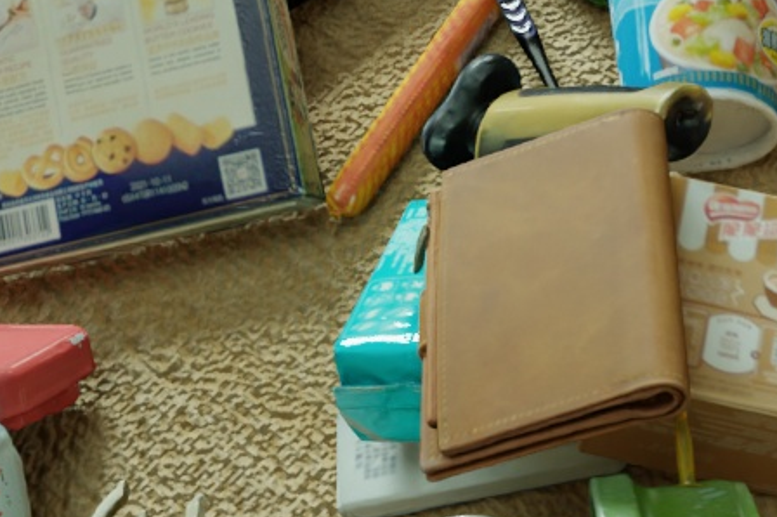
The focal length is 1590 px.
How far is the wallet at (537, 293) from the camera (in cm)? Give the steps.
Opposite edges: (553, 133), (553, 447)
Actual size ≈ 11.7 cm
Size in the image = 447 - 133 = 314 px
Distance = focal length × actual size / size in the image = 1590 × 11.7 / 314 = 59.2 cm
